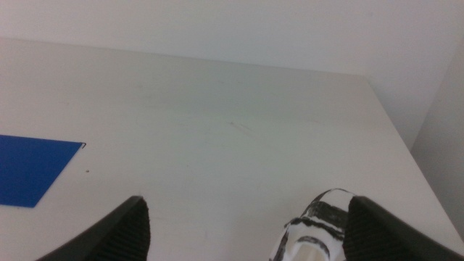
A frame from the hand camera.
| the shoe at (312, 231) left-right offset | Right by 1.8in |
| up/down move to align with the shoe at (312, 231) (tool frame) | Down by 2.3in |
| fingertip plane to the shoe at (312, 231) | 2.8in |
